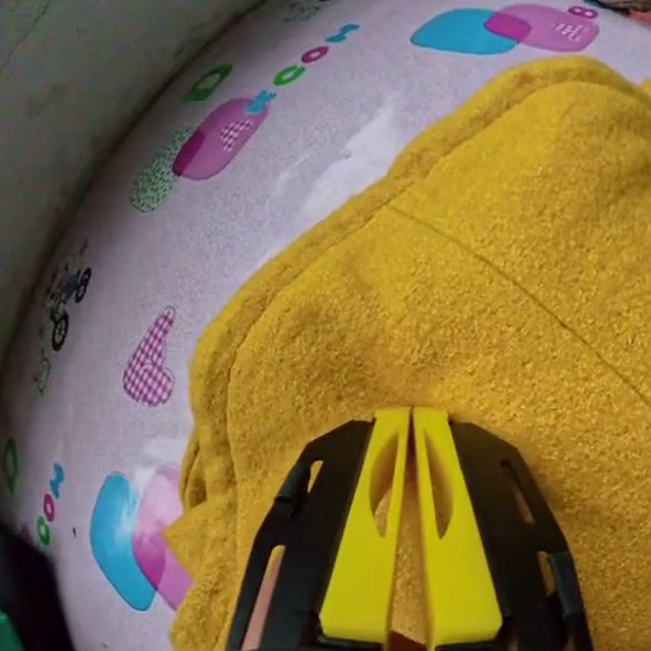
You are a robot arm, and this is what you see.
From the lens, point column 105, row 627 is about 33.5 cm away.
Taking depth into account, point column 111, row 294 and point column 193, row 567 are 38.1 cm apart.
Comparing point column 119, row 276 with point column 193, row 567, the nearer to the camera is point column 193, row 567.
The estimated depth of point column 111, row 294 from the camera is 47.4 cm.
